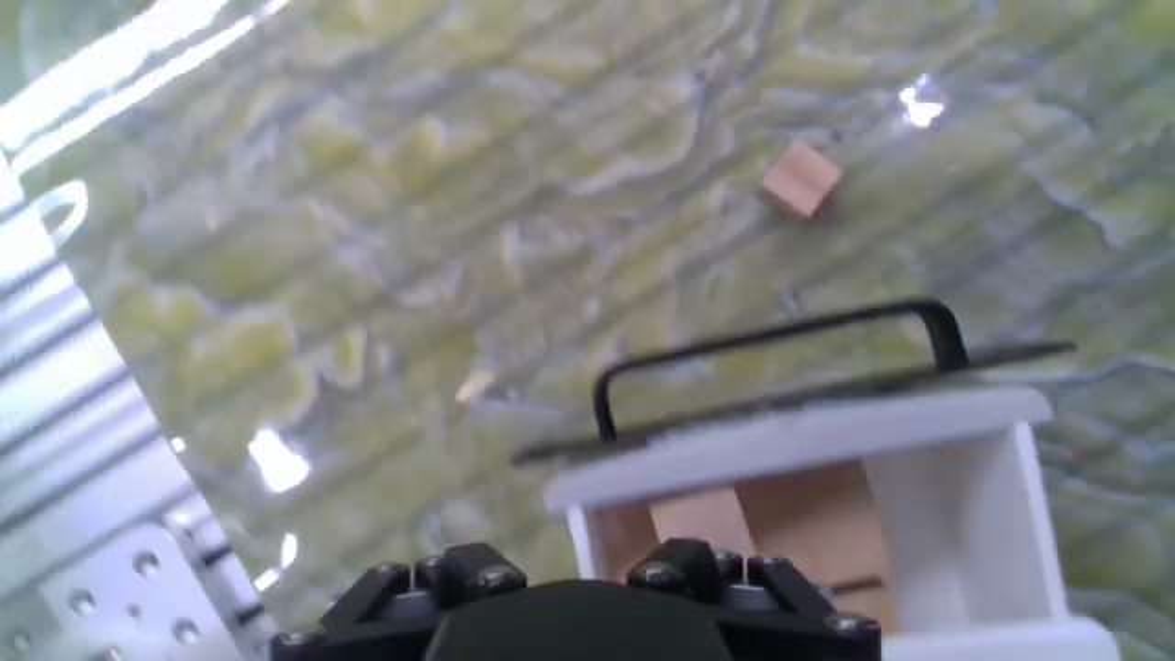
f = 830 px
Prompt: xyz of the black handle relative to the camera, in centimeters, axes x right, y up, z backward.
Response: (14.0, 0.3, -33.9)

